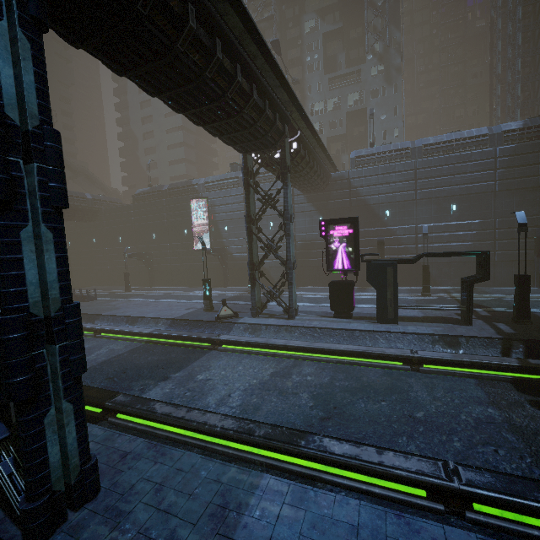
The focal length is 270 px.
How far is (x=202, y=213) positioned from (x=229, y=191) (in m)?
4.63

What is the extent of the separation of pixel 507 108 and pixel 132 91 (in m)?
64.2

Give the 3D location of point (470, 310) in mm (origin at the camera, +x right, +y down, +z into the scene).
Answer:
(10130, 2026, 13648)

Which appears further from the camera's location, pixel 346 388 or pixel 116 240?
pixel 116 240

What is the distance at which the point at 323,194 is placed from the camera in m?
28.5

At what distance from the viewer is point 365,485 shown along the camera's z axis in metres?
6.01

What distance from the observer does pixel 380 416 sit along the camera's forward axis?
342 inches

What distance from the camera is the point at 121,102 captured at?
55.9 m

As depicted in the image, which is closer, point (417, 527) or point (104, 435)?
point (417, 527)

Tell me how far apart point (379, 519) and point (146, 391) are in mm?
9634

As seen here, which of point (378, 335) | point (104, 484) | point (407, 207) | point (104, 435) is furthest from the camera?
point (407, 207)

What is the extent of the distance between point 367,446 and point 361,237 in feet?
77.0

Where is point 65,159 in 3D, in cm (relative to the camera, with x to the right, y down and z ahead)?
(-3718, -2016, 4906)

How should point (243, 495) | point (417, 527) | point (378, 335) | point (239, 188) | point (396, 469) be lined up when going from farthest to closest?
point (239, 188) > point (378, 335) > point (396, 469) > point (243, 495) > point (417, 527)

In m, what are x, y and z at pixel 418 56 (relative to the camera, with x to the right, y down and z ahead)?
(31.32, -44.80, 56.78)

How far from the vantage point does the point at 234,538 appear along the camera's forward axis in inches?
166

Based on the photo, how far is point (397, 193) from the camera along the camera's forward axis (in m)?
25.9

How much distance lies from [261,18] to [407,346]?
50.8 m

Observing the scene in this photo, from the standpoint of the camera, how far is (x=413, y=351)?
11.9 meters

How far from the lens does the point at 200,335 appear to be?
625 inches

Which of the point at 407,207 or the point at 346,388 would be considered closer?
the point at 346,388

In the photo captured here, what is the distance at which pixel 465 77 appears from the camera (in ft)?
174

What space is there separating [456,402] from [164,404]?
9.81 m
